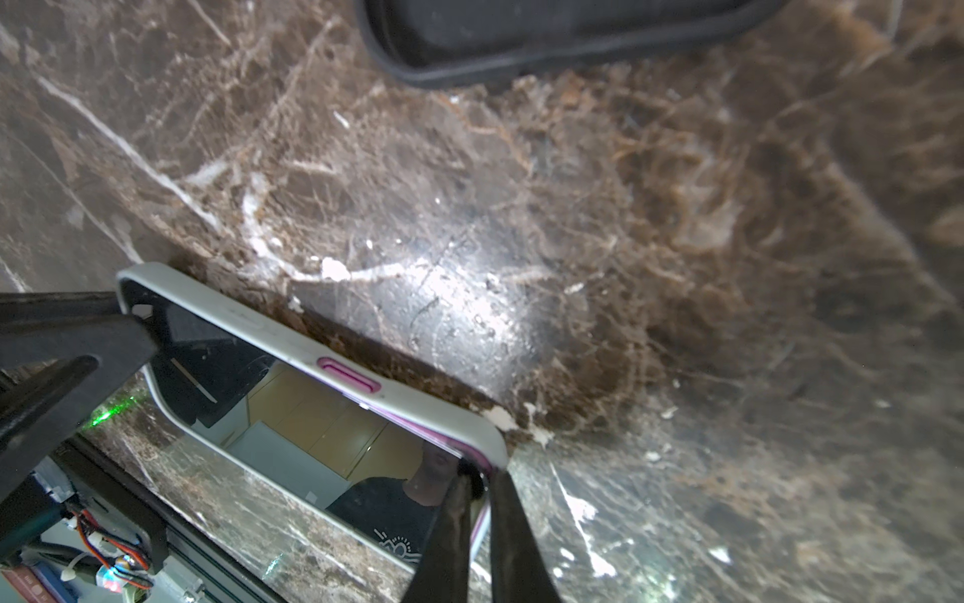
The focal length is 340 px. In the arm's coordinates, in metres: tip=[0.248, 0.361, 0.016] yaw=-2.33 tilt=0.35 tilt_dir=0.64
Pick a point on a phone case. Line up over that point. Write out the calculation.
Phone case: at (250, 318)
Going straight down, the gripper lands at: (479, 489)
Gap right in the image ≈ -0.080 m
Gap up in the image ≈ 0.035 m
Image right, in the arm's axes = (cos(yaw), sin(yaw)) = (cos(-2.33), sin(-2.33)) = (-0.688, -0.725)
Image up, in the arm's axes = (-sin(yaw), cos(yaw)) = (0.725, -0.688)
Move = gap right × image right + gap up × image up = -0.080 × (-0.688, -0.725) + 0.035 × (0.725, -0.688) = (0.080, 0.034) m
New position = tip + move = (0.248, 0.361) + (0.080, 0.034) = (0.328, 0.395) m
Length of the move = √(0.080² + 0.034²) = 0.087 m
Lined up before moving (within 0.02 m)? 0.087 ≥ 0.02, so no
